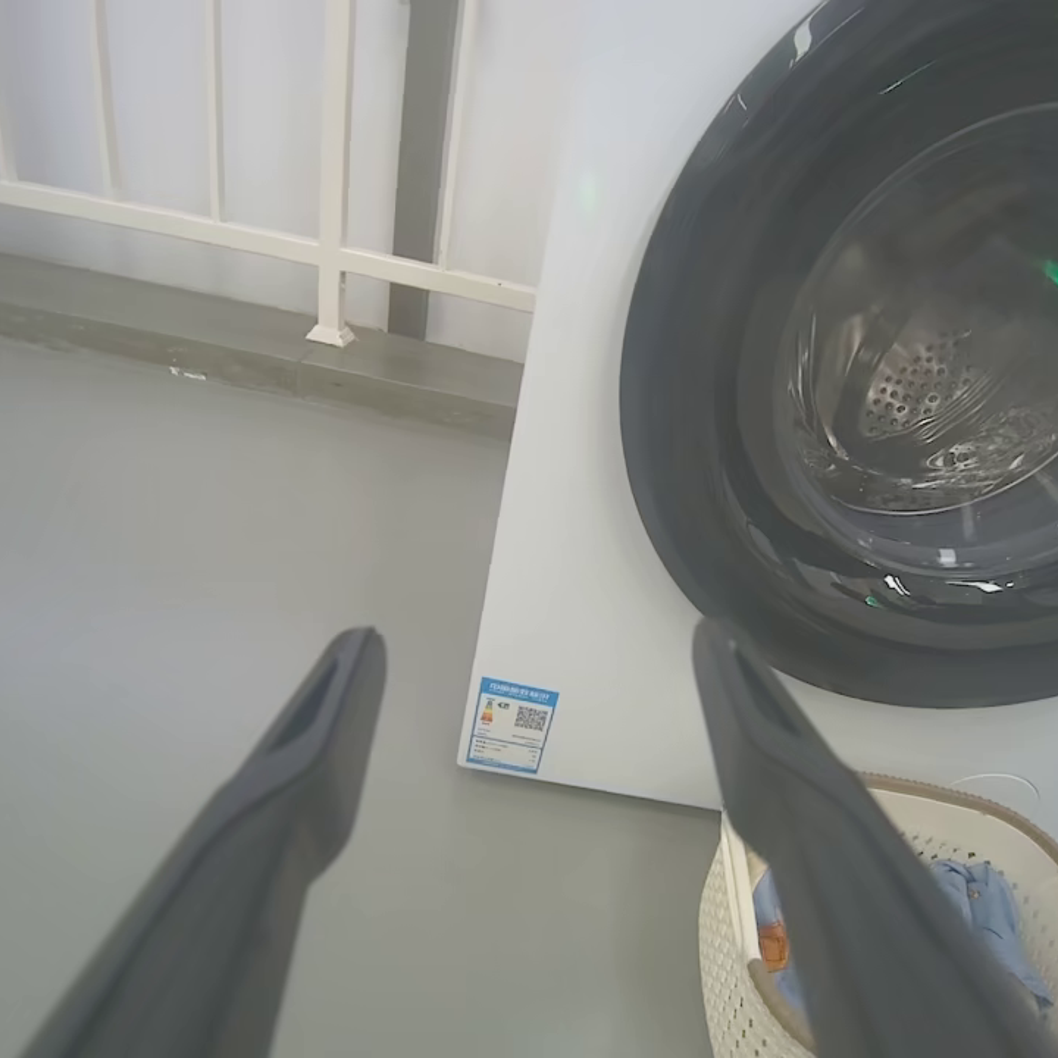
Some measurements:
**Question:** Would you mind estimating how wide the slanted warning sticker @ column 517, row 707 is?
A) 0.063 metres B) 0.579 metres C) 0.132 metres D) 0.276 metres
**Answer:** A)

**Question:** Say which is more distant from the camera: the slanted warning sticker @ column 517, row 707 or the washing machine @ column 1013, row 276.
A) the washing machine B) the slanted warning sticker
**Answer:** B)

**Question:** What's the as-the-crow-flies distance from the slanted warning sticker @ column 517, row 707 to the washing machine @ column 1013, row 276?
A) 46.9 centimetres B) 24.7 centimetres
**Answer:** A)

